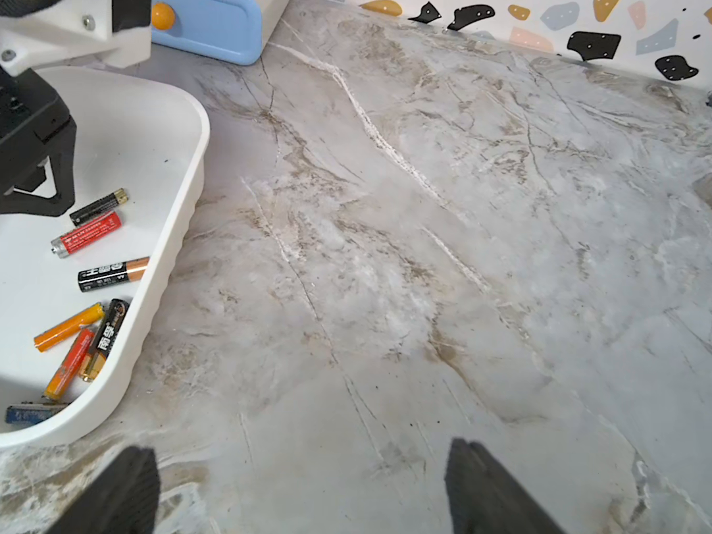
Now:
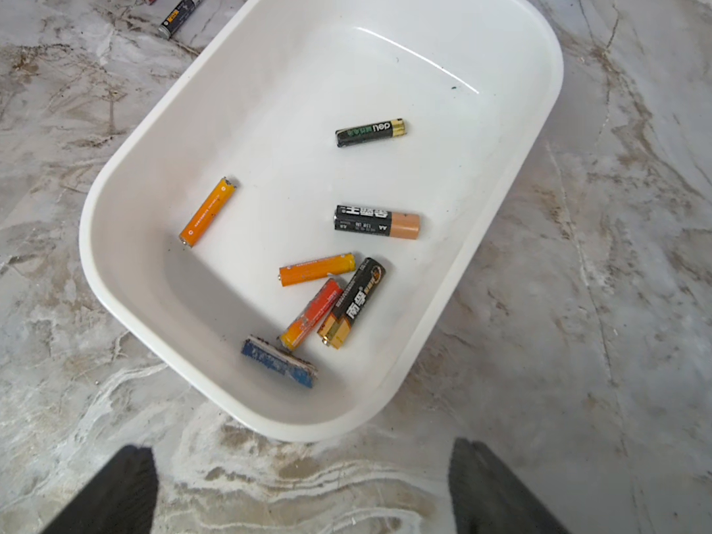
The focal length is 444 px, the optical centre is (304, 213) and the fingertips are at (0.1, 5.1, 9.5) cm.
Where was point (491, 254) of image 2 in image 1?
[216, 265]
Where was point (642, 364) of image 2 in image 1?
[334, 298]
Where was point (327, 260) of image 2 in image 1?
[77, 316]
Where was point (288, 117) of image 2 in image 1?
[28, 220]
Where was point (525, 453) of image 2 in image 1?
[268, 394]
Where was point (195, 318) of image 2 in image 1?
out of view
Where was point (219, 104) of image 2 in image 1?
out of view
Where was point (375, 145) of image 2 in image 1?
[106, 216]
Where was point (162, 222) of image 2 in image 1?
out of view
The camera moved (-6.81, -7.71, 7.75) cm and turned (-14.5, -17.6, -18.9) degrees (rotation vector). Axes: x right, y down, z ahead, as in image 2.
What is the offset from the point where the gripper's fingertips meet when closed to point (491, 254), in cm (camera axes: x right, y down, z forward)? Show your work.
In image 1: (216, 265)
Lens distortion: small
With the camera's turn undone = (216, 265) rotated by (14.5, 17.6, 18.9) degrees = (358, 145)
Disparity in x = 358 - 491 = -133 px
Pixels from centre = 358 - 304 = 54 px
Depth = (focal length × move right - pixels from centre × move ahead) / disparity = (444 × (-6.81) - 54 × 7.75) / (-133) = (-3023.64 - 418.5) / (-133) = -3442.14 / (-133) = 25.9 cm
Right of the camera ≈ 10.9 cm
Down from the camera ≈ 2.2 cm
From the fingertips = (right, down, depth) - fingertips = (10.9, 2.2, 25.9) - (0.1, 5.1, 9.5) = (10.8, -2.9, 16.4) cm
Between the fingers? no
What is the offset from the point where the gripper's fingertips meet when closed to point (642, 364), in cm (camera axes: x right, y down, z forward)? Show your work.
In image 1: (334, 298)
Lens distortion: small
With the camera's turn undone = (334, 298) rotated by (14.5, 17.6, 18.9) degrees = (462, 216)
Disparity in x = 462 - 642 = -180 px
Pixels from centre = 462 - 304 = 158 px
Depth = (focal length × move right - pixels from centre × move ahead) / disparity = (444 × (-6.81) - 158 × 7.75) / (-180) = (-3023.64 - 1224.5) / (-180) = -4248.14 / (-180) = 23.6 cm
Right of the camera ≈ 18.0 cm
Down from the camera ≈ 7.5 cm
From the fingertips = (right, down, depth) - fingertips = (18.0, 7.5, 23.6) - (0.1, 5.1, 9.5) = (17.9, 2.4, 14.1) cm
Between the fingers? no
